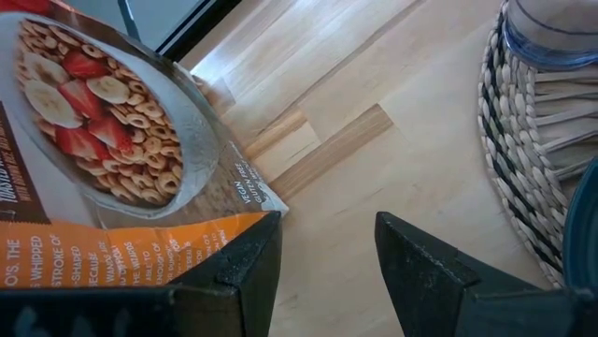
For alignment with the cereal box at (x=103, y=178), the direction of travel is left.
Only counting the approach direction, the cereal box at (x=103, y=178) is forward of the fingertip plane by 0.039 m.
